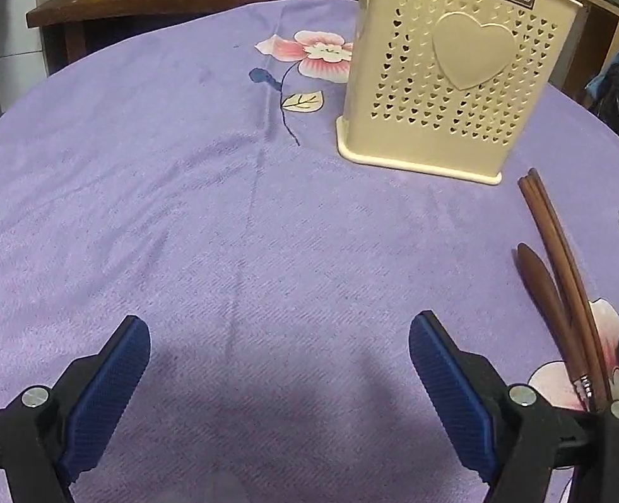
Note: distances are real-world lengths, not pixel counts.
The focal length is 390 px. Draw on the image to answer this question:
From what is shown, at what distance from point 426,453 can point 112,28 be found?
0.944m

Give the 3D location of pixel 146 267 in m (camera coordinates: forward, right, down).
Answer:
(0.177, -0.079, 0.009)

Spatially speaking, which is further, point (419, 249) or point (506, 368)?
point (419, 249)

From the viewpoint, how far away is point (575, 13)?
16.4 centimetres

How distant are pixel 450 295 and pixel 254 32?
0.389 m

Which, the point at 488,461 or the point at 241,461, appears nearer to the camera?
the point at 488,461

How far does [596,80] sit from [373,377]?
910 millimetres

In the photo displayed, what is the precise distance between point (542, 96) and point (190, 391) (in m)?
0.546

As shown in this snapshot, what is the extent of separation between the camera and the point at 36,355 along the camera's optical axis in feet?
0.442

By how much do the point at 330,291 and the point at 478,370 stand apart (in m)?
0.106

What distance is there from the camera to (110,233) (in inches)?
7.32

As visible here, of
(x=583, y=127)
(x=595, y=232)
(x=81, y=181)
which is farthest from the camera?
(x=583, y=127)

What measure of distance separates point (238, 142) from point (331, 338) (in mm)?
152

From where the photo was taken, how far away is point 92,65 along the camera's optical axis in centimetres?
32.2

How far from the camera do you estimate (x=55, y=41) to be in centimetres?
64.6

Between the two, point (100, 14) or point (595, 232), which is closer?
point (595, 232)

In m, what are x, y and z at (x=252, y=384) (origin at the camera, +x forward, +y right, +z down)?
(0.150, -0.022, 0.054)

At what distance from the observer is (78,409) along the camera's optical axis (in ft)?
0.221

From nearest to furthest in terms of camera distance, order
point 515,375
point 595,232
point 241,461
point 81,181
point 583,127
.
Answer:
1. point 241,461
2. point 515,375
3. point 81,181
4. point 595,232
5. point 583,127

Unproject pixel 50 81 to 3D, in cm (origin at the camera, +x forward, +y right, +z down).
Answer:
(29.3, -25.6, -16.4)

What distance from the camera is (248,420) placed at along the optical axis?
5.48 inches

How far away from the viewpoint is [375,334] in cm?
17.4

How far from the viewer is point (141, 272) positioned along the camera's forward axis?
0.175m
